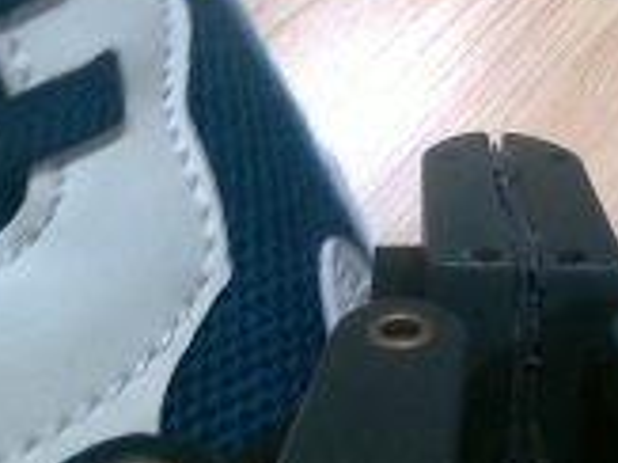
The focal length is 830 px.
I need to know if the point at (142, 92) is closer than 5 centimetres to the camera. Answer: no
Estimate the distance from the camera to the point at (62, 149). (in cm) Answer: Close to 8.0 centimetres.
Give the depth of the point at (563, 415) relative to the camera. (in cm) Answer: That's 8.1 centimetres.
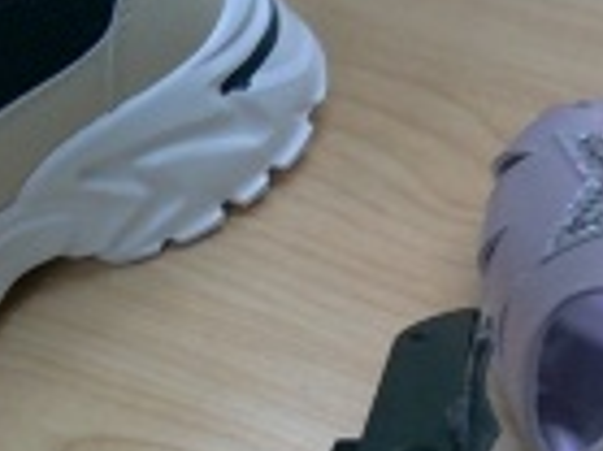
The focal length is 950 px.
I need to know if the point at (154, 214) is closer than 9.7 centimetres to the camera. Answer: no
Estimate the distance from the camera to the point at (375, 197). (in cm) Answer: Close to 24.2 centimetres.
Give the depth of the point at (527, 340) relative to the camera. (in cm) Answer: That's 15.6 centimetres.
